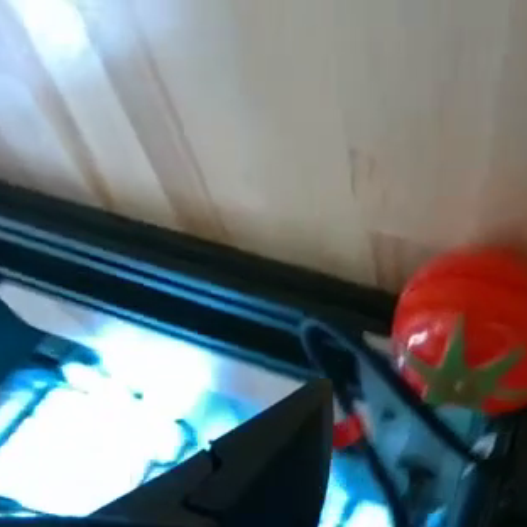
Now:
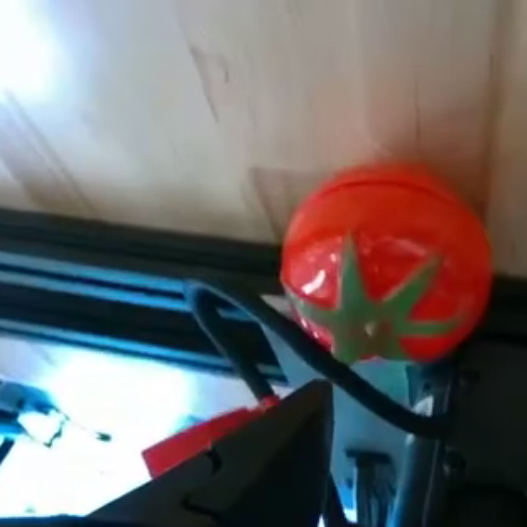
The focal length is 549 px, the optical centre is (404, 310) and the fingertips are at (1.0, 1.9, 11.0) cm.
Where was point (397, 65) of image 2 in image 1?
[512, 184]
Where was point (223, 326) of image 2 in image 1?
[324, 352]
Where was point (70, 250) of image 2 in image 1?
[204, 269]
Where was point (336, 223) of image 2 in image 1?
[447, 301]
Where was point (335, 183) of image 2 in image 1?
[447, 265]
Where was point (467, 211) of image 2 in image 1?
out of view
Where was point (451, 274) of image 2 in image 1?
out of view
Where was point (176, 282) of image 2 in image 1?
[289, 308]
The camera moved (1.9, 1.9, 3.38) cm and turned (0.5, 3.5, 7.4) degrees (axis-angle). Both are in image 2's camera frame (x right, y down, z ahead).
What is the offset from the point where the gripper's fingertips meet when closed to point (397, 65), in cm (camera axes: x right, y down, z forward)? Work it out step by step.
In image 1: (512, 184)
Lens distortion: small
Without the rotation = (512, 184) rotated by (-0.5, -3.5, -7.4) degrees = (461, 180)
Parallax in y = 180 − 65 = 115 px
Pixels from centre = 180 − 310 = -130 px
Depth = (focal length × move down − pixels from centre × move ahead) ÷ parallax = (549 × 1.9 − (-130) × 3.38) ÷ 115 = (1043.1 − (-439.4)) ÷ 115 = 1482.5 ÷ 115 = 12.9 cm
Right of the camera = (x − centre x) × depth ÷ focal length = (397 − 404) × 12.9 ÷ 549 = -0.2 cm
Down from the camera = (y − centre y) × depth ÷ focal length = (65 − 310) × 12.9 ÷ 549 = -5.8 cm
Offset = (right, down, depth) − fingertips = (-0.2, -5.8, 12.9) − (1.0, 1.9, 11.0) = (-1.2, -7.7, 1.9) cm
If I closed now, would that point be between the fingertips? no
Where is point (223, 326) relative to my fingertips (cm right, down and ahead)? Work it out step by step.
In image 1: (324, 352)
Lens distortion: small
Without the rotation = (324, 352) rotated by (-0.5, -3.5, -7.4) degrees = (296, 370)
Parallax in x = 296 − 223 = 73 px
Pixels from centre = 296 − 404 = -108 px
Depth = (focal length × move right − pixels from centre × move ahead) ÷ parallax = (549 × 1.9 − (-108) × 3.38) ÷ 73 = (1043.1 − (-365.04)) ÷ 73 = 1408.14 ÷ 73 = 19.3 cm
Right of the camera = (x − centre x) × depth ÷ focal length = (223 − 404) × 19.3 ÷ 549 = -6.4 cm
Down from the camera = (y − centre y) × depth ÷ focal length = (326 − 310) × 19.3 ÷ 549 = 0.6 cm
Offset = (right, down, depth) − fingertips = (-6.4, 0.6, 19.3) − (1.0, 1.9, 11.0) = (-7.4, -1.3, 8.3) cm
If I closed now, would that point be between the fingertips? no
